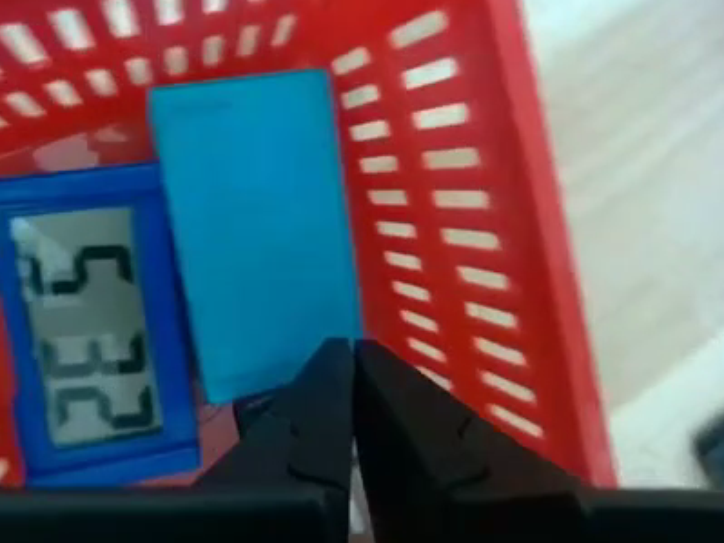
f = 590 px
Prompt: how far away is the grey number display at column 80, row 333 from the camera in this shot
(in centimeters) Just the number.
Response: 10.8

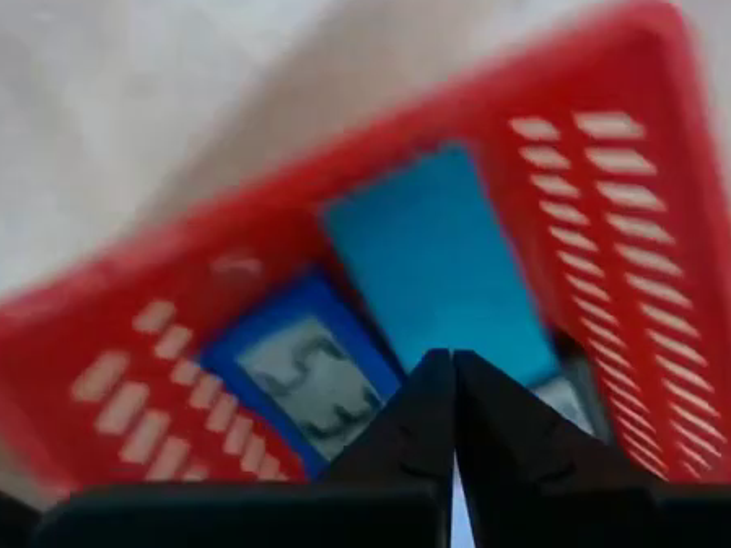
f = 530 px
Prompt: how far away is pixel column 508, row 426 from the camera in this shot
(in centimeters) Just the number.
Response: 7.1

